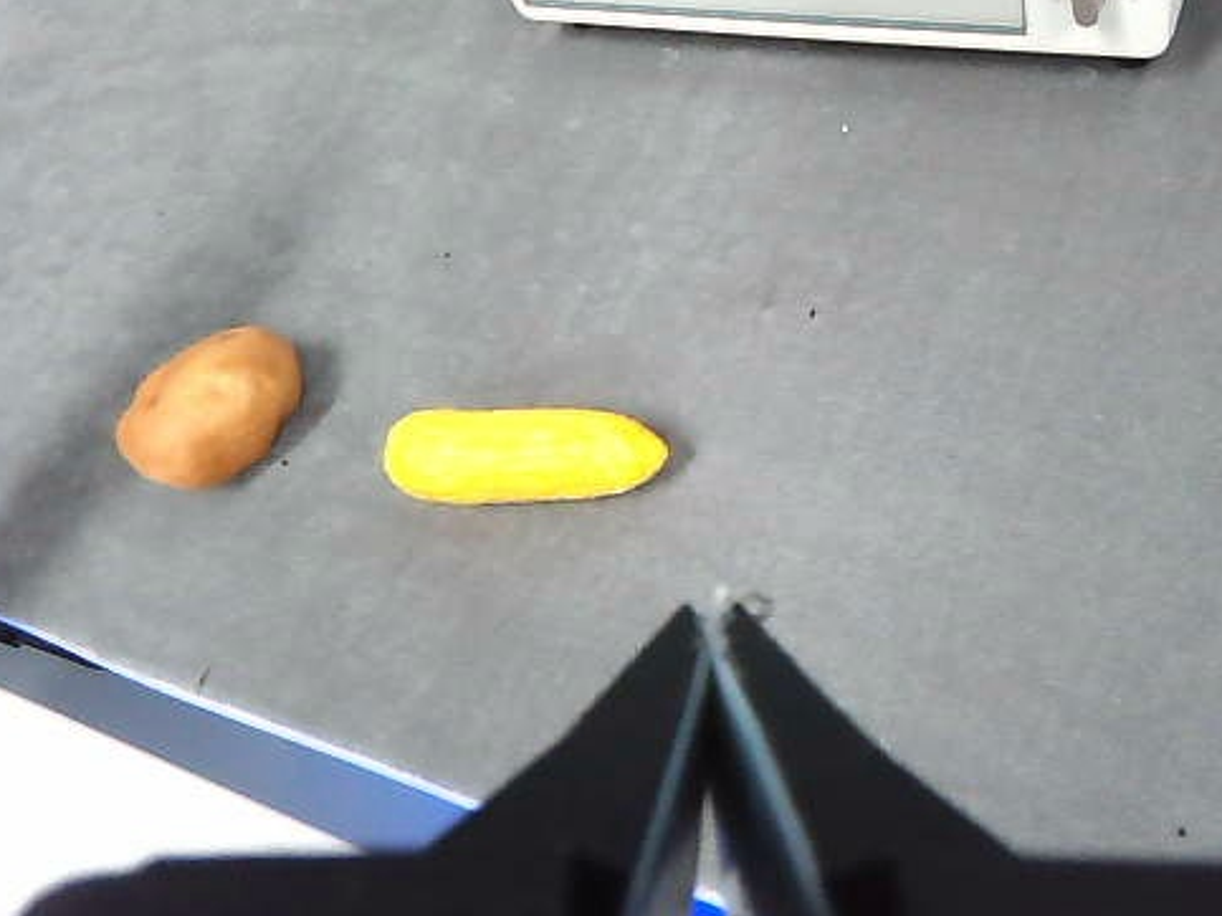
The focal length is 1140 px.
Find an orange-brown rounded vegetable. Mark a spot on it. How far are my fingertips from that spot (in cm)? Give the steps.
Where the fingertips would meet: pixel (715, 631), depth ≈ 13.4 cm
Orange-brown rounded vegetable: pixel (208, 413), depth ≈ 55.1 cm
Forward = object depth - fingertip depth = 55.1 - 13.4 = 41.7 cm
Right of the fingertips ≈ -24.4 cm
Down from the fingertips ≈ -2.5 cm
Straight-line distance = sqrt(forward^2 + right^2 + down^2) = sqrt(41.7^2 + (-24.4)^2 + (-2.5)^2) = 48.4 cm
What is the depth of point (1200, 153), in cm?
52.7
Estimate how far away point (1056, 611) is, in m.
0.442
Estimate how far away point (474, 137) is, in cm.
67.0
